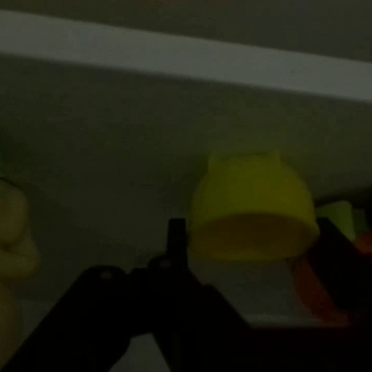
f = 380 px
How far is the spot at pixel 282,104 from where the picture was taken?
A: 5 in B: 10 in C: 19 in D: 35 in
A
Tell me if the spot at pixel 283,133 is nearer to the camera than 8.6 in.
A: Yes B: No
A
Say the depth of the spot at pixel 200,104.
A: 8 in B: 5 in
B
